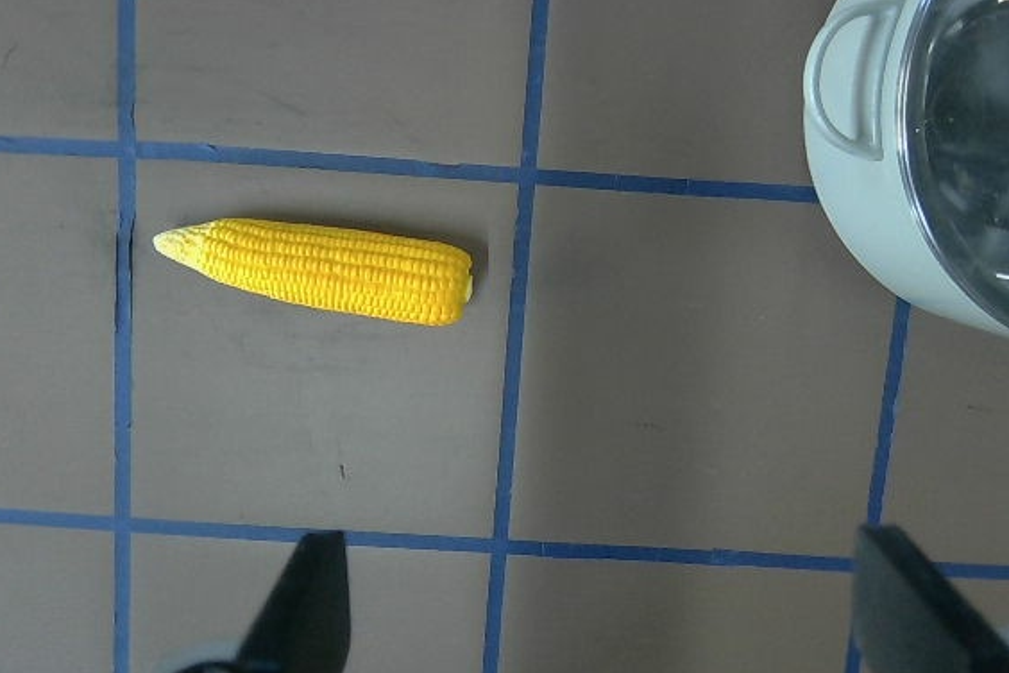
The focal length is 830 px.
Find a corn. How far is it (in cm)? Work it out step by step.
Pixel: (394, 278)
Opposite edges: (154, 241), (470, 289)
Size in the image = sqrt((470 - 154)^2 + (289 - 241)^2) = 320 px
Physical size: about 18.6 cm
Depth = focal length * physical size / size in the image = 830 * 18.6 / 320 = 48.2 cm
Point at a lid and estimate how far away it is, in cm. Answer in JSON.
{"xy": [999, 77], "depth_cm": 46.3}
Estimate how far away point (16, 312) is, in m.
0.51
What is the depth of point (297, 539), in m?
0.53
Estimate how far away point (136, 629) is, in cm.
53.6
